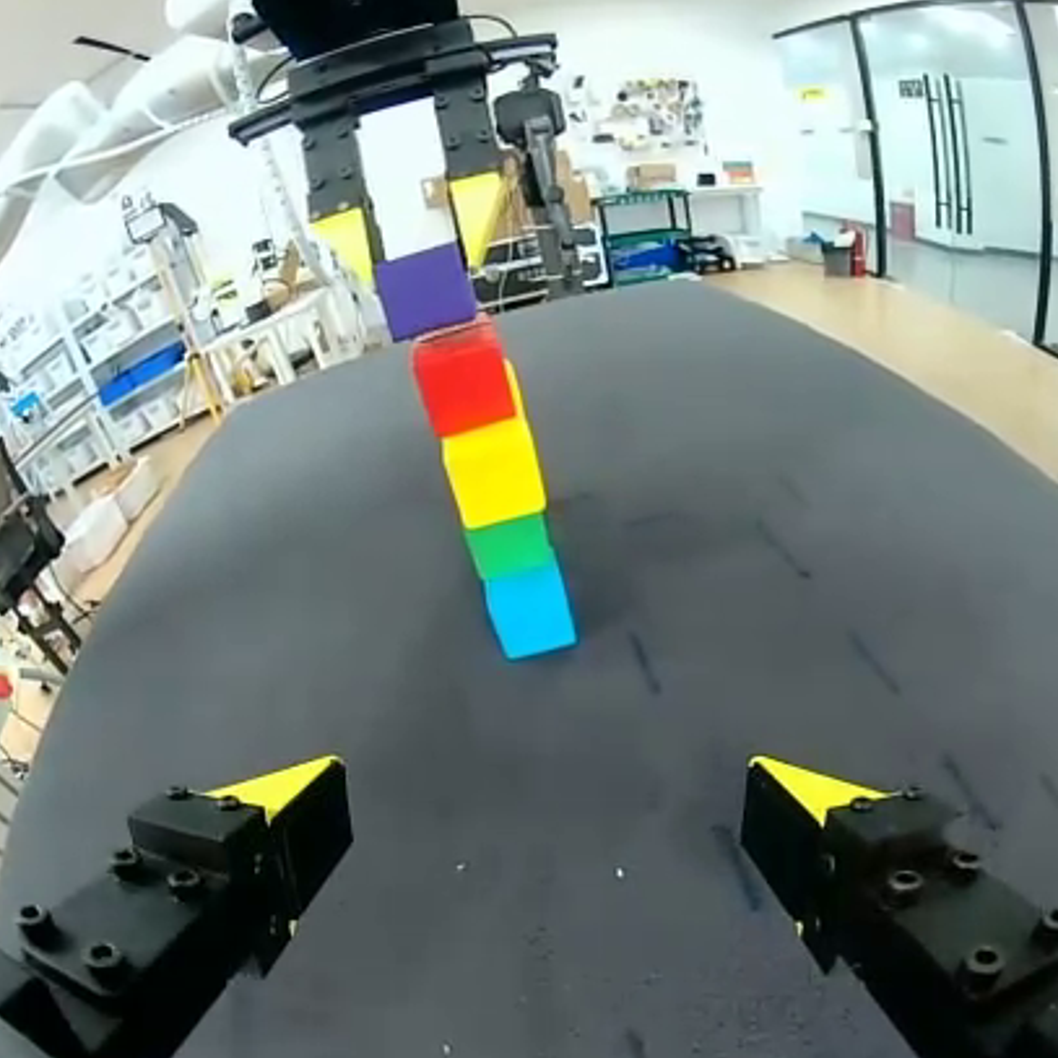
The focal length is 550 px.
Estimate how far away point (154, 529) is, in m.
0.411
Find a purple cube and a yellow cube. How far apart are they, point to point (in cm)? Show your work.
Purple cube: pixel (425, 287), depth ≈ 16.9 cm
Yellow cube: pixel (492, 474), depth ≈ 18.3 cm
Offset across the image ≈ 7.1 cm
Depth offset = 18.3 - 16.9 = 1.4 cm
Total distance = √(offset across the image² + depth offset²) = √(7.1² + 1.4²) = 7.2 cm
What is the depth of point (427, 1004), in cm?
12.2
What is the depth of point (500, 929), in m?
0.140
